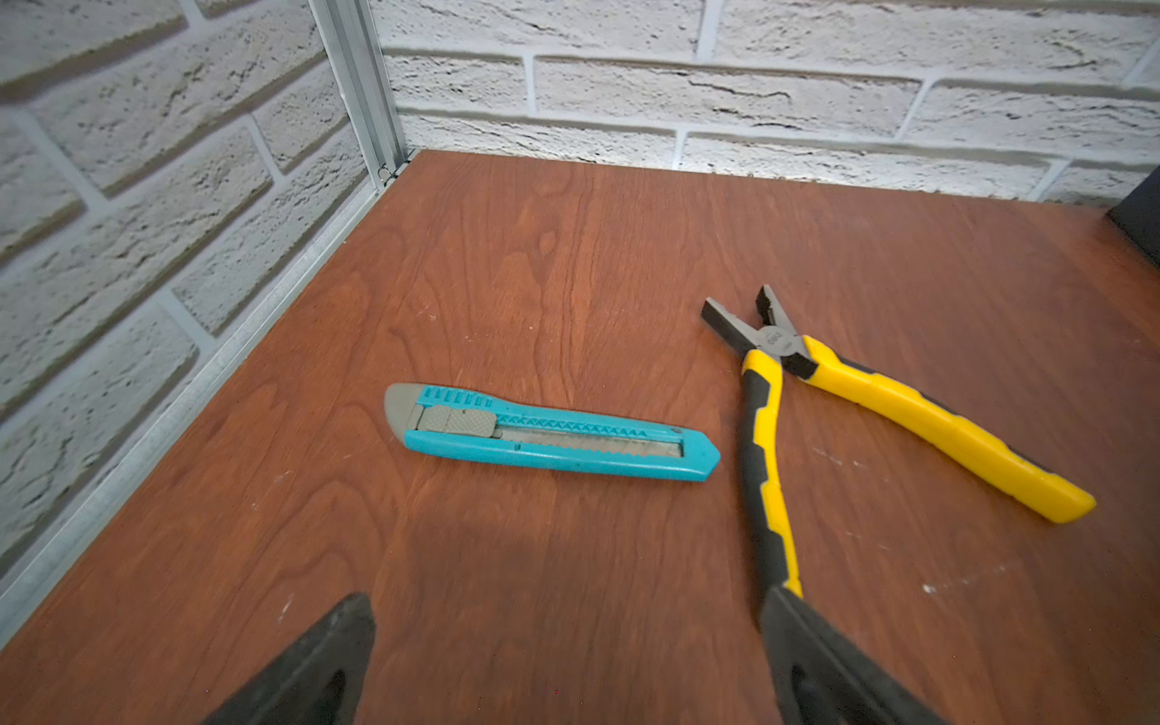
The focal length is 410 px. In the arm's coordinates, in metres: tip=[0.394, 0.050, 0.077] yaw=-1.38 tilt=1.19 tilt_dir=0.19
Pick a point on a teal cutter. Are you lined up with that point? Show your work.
Teal cutter: at (457, 424)
Going straight down, the gripper lands at: (571, 657)
Offset right in the picture ≈ -0.053 m
Offset up in the picture ≈ 0.084 m
Picture right, in the arm's axes = (cos(yaw), sin(yaw)) = (cos(-1.38), sin(-1.38)) = (0.190, -0.982)
Picture up, in the arm's axes = (-sin(yaw), cos(yaw)) = (0.982, 0.190)
Move = offset right × picture right + offset up × picture up = -0.053 × (0.190, -0.982) + 0.084 × (0.982, 0.190) = (0.072, 0.068) m
New position = tip + move = (0.394, 0.050) + (0.072, 0.068) = (0.466, 0.118) m
Length of the move = √(0.072² + 0.068²) = 0.099 m
Lined up (within 0.02 m)? 0.099 ≥ 0.02, so no
